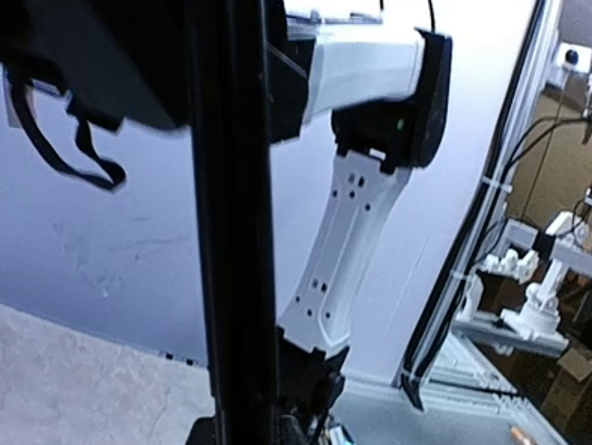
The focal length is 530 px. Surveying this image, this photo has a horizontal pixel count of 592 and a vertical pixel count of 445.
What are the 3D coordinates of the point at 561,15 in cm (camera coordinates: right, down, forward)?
(42.7, -31.2, 72.4)

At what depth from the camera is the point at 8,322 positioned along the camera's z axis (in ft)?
1.940

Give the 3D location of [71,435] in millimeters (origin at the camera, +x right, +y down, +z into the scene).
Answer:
(-214, 214, 461)

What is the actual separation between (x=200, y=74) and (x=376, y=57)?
12.84 inches

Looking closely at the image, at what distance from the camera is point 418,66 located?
0.430m

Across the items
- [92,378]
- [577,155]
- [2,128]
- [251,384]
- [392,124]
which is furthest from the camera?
[577,155]

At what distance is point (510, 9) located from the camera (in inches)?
27.60

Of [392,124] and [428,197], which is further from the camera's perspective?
[428,197]

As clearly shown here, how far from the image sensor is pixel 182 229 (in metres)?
0.719

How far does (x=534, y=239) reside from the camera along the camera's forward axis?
748 millimetres

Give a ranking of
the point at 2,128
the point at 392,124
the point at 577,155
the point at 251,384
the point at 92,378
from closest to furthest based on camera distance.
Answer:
the point at 251,384, the point at 392,124, the point at 92,378, the point at 2,128, the point at 577,155

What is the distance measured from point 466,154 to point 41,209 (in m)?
0.615

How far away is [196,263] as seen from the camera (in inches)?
28.95

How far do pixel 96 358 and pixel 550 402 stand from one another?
3.172 metres

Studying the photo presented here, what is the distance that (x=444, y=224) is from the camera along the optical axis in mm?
778

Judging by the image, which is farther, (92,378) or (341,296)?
(92,378)

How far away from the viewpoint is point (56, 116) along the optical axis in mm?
644

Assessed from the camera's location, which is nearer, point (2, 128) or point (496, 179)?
point (2, 128)

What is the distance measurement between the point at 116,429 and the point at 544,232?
63.9 centimetres

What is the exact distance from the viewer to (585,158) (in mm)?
4832

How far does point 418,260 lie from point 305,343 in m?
0.324

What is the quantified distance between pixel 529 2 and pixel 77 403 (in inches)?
31.76

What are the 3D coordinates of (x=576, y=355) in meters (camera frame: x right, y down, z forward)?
(1.734, 0.838, 2.916)
